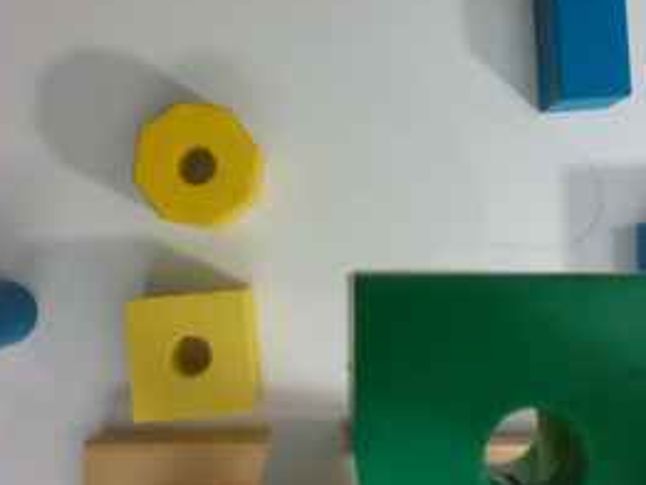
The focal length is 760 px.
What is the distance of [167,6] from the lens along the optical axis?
13.36 inches

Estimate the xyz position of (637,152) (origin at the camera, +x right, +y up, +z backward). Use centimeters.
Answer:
(13.9, 4.0, -33.7)

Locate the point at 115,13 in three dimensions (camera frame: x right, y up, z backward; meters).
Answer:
(-0.092, 0.101, -0.340)

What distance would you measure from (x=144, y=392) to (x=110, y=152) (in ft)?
0.354

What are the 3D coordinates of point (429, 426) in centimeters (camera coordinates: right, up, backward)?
(0.8, -1.4, -5.9)

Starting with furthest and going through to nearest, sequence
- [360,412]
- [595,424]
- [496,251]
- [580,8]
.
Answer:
1. [496,251]
2. [580,8]
3. [360,412]
4. [595,424]

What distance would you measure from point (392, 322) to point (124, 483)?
0.908 feet

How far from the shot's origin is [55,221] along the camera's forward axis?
0.341m

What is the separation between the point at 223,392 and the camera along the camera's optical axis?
1.015 ft

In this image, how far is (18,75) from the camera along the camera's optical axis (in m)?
0.341

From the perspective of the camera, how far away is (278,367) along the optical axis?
33.9 centimetres

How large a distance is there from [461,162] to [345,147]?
0.052 meters

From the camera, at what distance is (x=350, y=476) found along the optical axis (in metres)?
0.099

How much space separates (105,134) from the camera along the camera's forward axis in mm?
340

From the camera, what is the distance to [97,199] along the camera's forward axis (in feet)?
1.118

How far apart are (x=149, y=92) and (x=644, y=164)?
8.73 inches

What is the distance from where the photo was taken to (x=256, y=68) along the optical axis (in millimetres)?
339

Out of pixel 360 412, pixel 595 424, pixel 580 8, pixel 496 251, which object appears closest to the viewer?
pixel 595 424

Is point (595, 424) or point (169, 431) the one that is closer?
point (595, 424)

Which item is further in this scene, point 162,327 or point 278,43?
point 278,43

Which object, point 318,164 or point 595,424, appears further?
point 318,164

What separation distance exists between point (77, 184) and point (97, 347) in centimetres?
7.3

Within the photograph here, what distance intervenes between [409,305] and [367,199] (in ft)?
0.886
